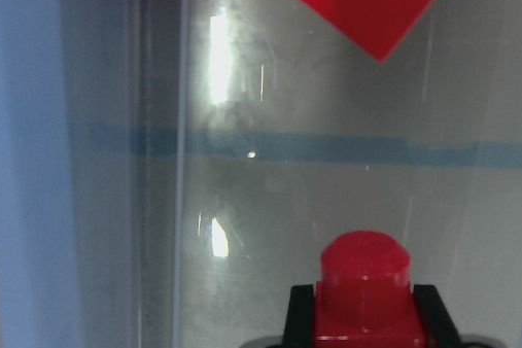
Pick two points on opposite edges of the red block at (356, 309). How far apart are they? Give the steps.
Real size ~ 2.9 cm
Edges: (315, 309), (415, 309)
Apparent size = 415 - 315 = 100 px
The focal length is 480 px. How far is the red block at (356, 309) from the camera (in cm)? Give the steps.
Distance = focal length * real size / apparent size = 480 * 2.9 / 100 = 13.9 cm
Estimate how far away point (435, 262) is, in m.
0.183
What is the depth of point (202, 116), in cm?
15.6
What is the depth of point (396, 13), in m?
0.114
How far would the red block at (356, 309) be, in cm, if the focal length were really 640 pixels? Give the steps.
Distance = focal length * real size / apparent size = 640 * 2.9 / 100 = 18.6 cm
